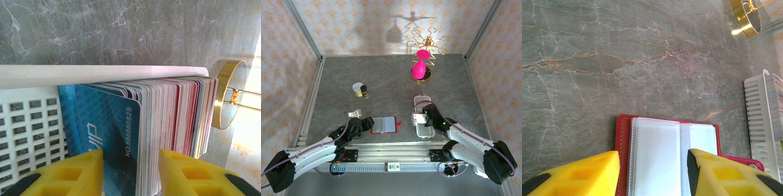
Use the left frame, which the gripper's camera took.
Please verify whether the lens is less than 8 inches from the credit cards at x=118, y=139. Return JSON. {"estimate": true}
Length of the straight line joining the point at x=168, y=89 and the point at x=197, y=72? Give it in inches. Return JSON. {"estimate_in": 2.6}
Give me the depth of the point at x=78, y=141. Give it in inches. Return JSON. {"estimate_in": 4.2}
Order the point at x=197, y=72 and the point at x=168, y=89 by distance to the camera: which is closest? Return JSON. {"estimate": "point at x=168, y=89"}
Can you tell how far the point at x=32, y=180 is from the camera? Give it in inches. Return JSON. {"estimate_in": 2.4}
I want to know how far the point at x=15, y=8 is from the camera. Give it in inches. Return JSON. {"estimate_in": 3.3}
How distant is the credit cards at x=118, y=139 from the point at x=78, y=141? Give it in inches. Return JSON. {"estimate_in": 1.5}
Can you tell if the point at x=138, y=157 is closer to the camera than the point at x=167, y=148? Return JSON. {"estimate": true}
